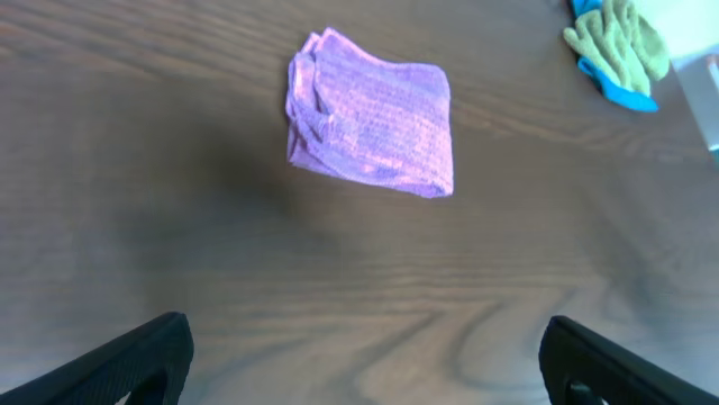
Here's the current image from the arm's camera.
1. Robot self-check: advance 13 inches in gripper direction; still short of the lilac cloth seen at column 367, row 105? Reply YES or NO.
NO
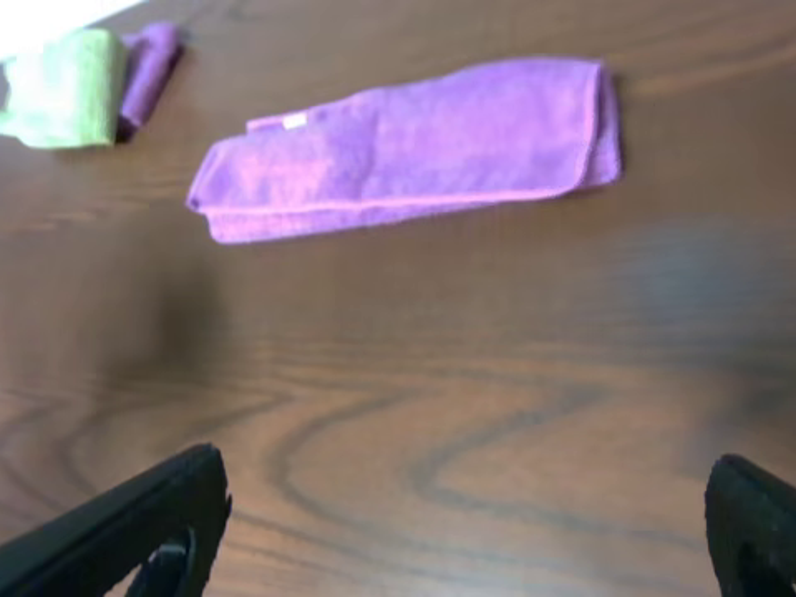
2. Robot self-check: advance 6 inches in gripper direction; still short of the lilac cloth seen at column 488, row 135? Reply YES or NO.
YES
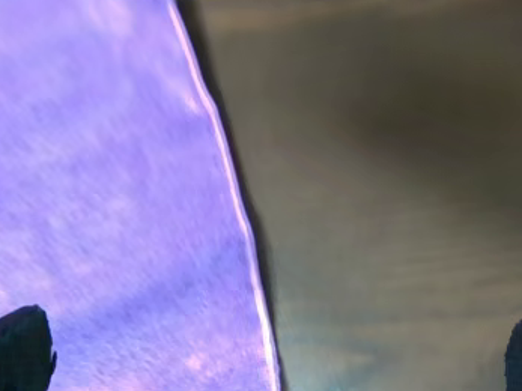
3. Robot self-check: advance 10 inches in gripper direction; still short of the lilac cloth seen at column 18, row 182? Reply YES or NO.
NO
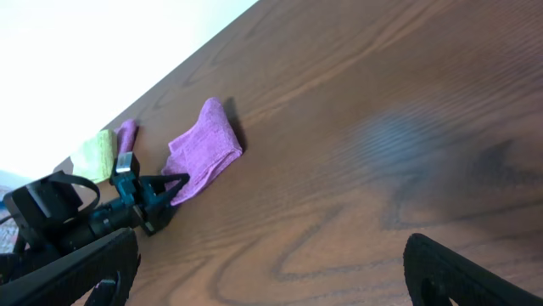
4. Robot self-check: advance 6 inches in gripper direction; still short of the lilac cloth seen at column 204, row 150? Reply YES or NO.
YES
